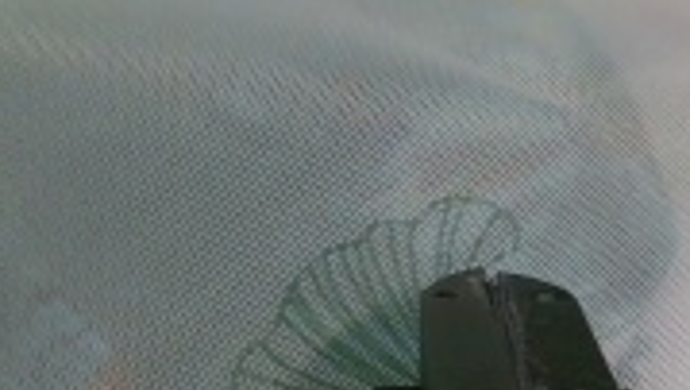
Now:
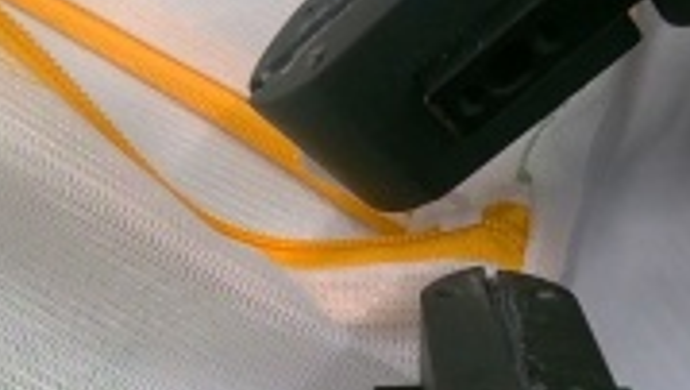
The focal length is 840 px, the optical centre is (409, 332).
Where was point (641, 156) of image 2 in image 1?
out of view
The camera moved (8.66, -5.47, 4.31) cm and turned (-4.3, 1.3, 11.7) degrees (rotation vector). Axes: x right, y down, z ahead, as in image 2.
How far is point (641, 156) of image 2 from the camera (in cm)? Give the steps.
Same point in image 1: out of view, so can't triangulate
Depth ≈ 13.1 cm
